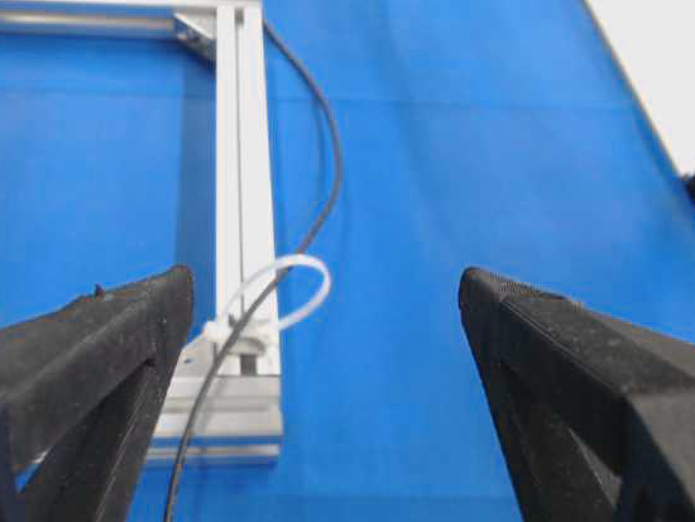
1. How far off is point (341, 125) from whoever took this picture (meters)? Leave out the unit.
0.514
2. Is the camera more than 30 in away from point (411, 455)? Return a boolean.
false
